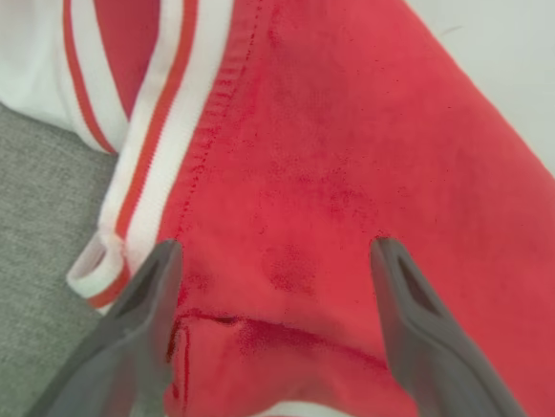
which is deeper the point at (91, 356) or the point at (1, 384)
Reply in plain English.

The point at (1, 384) is farther.

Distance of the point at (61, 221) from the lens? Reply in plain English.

132 millimeters.

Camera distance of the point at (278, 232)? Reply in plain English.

Looks like 129 millimeters.

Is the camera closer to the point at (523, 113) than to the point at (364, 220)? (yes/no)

no

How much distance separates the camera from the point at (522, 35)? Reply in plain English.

Somewhere near 482 millimeters.

